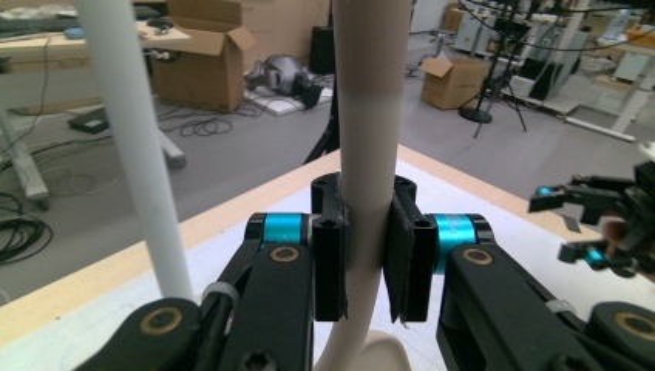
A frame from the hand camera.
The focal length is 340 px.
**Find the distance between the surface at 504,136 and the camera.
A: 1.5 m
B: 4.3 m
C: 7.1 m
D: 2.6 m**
D

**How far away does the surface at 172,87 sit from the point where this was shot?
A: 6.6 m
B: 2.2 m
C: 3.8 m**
B

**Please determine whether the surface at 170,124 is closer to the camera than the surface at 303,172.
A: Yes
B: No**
B

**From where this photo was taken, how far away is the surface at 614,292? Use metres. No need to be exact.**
0.5 m

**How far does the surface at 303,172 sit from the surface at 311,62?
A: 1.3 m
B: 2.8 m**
B

